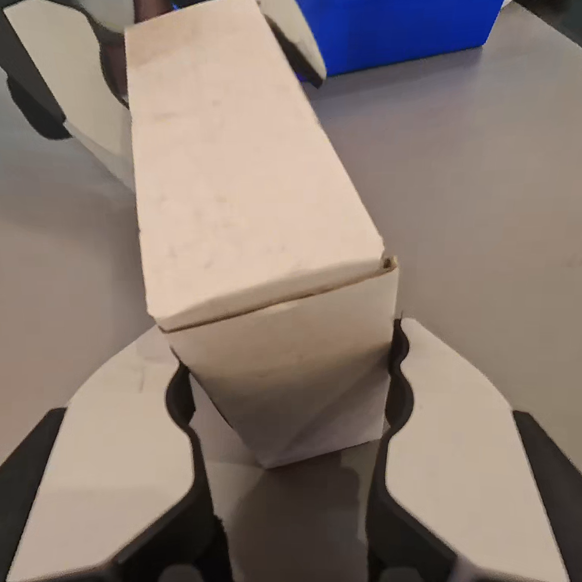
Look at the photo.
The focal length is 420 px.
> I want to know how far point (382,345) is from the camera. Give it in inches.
4.4 inches
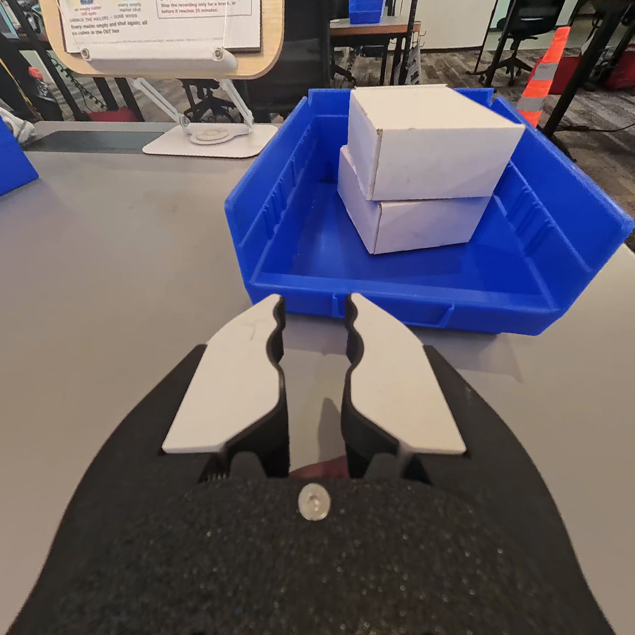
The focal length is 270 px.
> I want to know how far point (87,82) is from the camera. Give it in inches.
122.8 inches
